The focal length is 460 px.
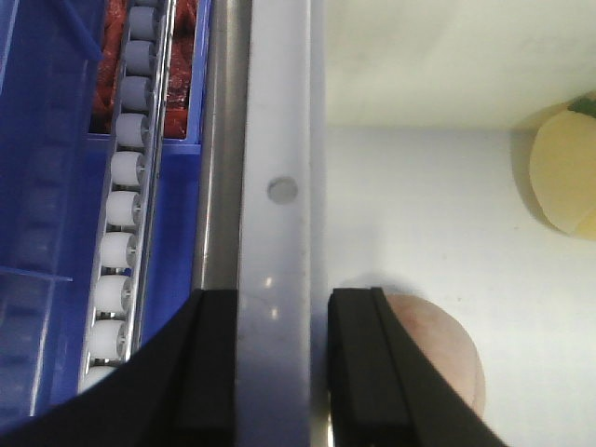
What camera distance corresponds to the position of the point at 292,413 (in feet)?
0.268

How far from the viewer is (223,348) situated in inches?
3.46

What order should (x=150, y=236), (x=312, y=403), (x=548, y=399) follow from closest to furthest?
(x=312, y=403), (x=548, y=399), (x=150, y=236)

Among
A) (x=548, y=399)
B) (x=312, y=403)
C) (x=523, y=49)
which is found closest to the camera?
(x=312, y=403)

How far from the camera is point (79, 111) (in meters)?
0.340

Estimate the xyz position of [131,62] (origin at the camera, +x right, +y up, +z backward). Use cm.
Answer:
(-13.7, 12.3, -40.5)

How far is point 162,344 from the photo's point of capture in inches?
3.42

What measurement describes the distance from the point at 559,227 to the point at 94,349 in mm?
333

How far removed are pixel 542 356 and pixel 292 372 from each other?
262 millimetres

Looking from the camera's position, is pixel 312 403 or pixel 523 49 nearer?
pixel 312 403

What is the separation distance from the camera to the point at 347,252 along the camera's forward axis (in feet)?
0.935

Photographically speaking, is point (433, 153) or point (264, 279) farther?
point (433, 153)

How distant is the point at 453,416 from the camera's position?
0.070 metres

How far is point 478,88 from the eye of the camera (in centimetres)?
25.8

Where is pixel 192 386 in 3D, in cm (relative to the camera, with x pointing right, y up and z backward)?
(-1.6, -3.2, -7.9)

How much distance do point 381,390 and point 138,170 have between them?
1.106ft

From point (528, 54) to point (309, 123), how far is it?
17.0cm

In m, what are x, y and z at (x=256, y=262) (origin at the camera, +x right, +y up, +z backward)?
(-0.006, -0.012, -0.093)

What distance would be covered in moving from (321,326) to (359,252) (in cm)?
19.4

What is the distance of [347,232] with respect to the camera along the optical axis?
289mm

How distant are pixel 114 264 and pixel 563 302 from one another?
0.317 meters

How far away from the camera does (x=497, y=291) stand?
0.983 feet
